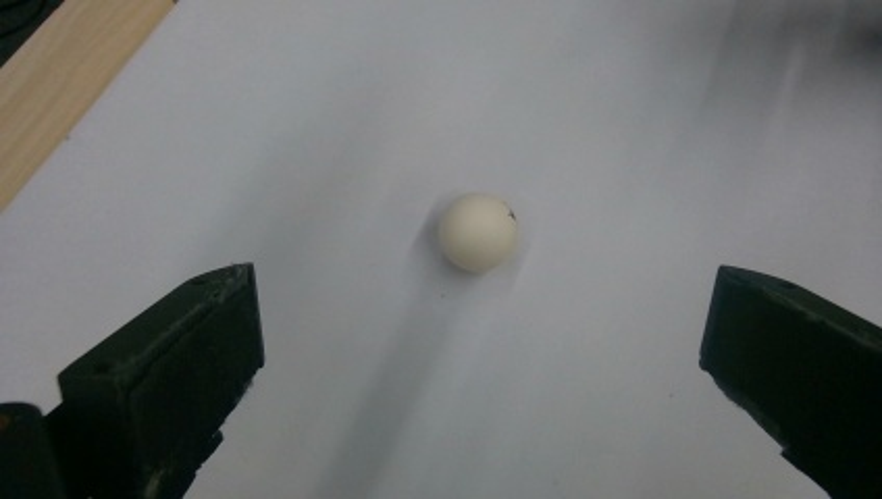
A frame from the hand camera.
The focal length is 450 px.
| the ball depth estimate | 0.218 m |
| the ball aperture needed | 0.043 m |
